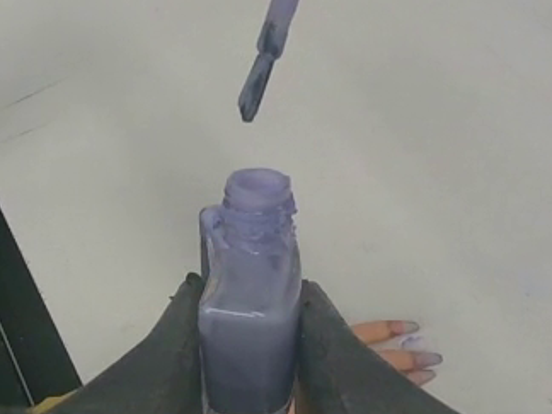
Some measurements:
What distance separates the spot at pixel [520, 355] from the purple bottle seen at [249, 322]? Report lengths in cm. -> 38.1
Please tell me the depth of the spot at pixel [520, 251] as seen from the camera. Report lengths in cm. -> 49.5
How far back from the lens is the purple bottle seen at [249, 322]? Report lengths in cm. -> 11.7
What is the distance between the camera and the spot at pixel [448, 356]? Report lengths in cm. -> 45.1
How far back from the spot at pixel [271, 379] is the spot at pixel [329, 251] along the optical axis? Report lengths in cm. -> 38.2
